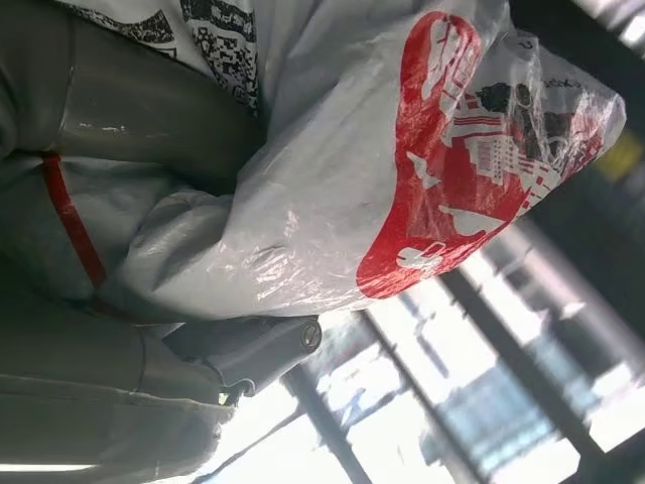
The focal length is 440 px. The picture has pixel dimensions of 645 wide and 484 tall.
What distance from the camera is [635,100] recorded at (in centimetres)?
31.9

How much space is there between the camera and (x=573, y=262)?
1.016ft

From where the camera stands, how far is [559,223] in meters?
0.315

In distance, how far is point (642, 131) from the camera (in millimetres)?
315

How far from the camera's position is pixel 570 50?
332 mm

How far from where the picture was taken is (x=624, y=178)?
0.312m

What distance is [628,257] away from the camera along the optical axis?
30.4 cm
